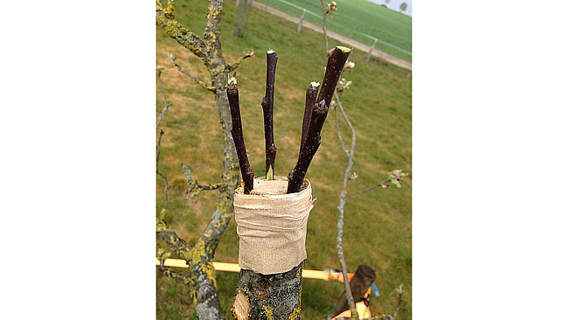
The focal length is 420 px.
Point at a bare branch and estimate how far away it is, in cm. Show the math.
Position in the image: (318, 118)
Opposite edges: (292, 191), (341, 46)
Size in pixels = √((341 - 292)² + (191 - 46)²) = 153 px
True size ≈ 12.3 cm
Distance = focal length × true size / size in pixels = 420 × 12.3 / 153 = 33.8 cm
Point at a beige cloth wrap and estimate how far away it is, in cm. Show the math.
Position in the image: (272, 226)
Opposite edges: (265, 274), (279, 177)
Size in pixels = √((279 - 265)² + (274 - 177)²) = 98 px
True size ≈ 9.0 cm
Distance = focal length × true size / size in pixels = 420 × 9.0 / 98 = 38.6 cm
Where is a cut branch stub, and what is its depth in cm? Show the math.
Position in the image: (269, 114)
Opposite edges: (269, 179), (270, 50)
Size in pixels = √((270 - 269)² + (179 - 50)²) = 129 px
True size ≈ 12.0 cm
Distance = focal length × true size / size in pixels = 420 × 12.0 / 129 = 39.1 cm
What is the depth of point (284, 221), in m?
0.382
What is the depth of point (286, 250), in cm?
39.1
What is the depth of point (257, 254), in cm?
38.8
